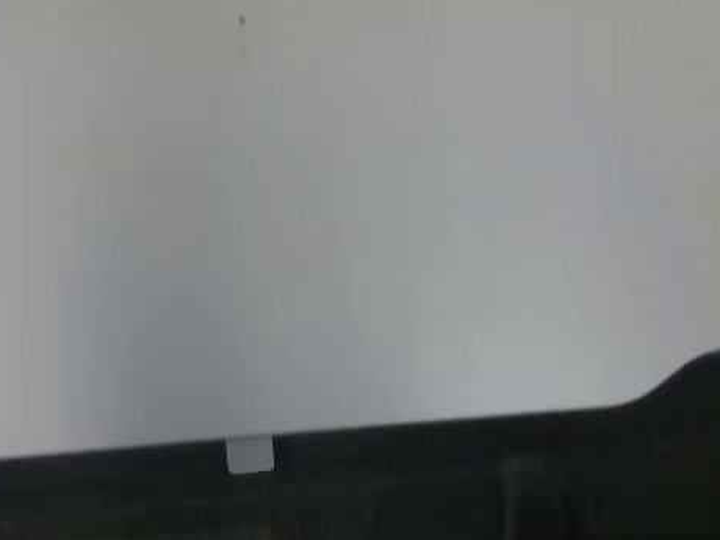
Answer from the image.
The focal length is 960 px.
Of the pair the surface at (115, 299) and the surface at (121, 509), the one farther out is the surface at (121, 509).
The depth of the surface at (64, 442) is 49.1 centimetres.
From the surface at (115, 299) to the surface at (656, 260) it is 28.8 centimetres.
